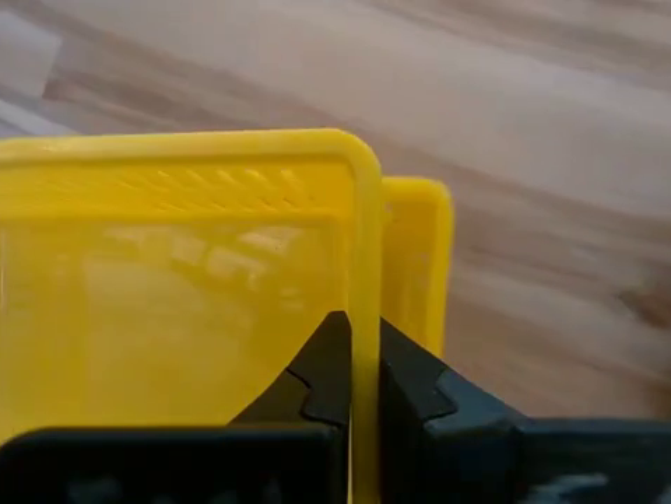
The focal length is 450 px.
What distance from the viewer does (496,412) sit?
0.063m

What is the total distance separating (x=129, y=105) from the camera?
224mm

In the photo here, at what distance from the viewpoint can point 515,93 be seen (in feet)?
0.620

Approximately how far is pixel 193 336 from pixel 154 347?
0.60 inches

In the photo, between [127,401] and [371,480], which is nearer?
[371,480]

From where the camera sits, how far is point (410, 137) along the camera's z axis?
0.645ft

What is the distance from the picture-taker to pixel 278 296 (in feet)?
0.518

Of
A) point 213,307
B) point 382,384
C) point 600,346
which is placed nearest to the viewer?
point 382,384

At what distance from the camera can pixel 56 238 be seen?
162mm

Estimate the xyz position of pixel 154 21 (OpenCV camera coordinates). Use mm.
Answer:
(-91, -115, 222)

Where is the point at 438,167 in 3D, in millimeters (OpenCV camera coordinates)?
(43, -36, 194)

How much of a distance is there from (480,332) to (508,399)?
0.029 m

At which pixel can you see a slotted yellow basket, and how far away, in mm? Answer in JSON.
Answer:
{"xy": [136, 280], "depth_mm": 161}

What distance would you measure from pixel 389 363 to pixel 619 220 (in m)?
0.148

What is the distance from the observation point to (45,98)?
0.234 metres

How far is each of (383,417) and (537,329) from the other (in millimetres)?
129

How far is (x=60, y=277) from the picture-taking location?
16.2cm

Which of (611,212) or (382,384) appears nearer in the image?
(382,384)
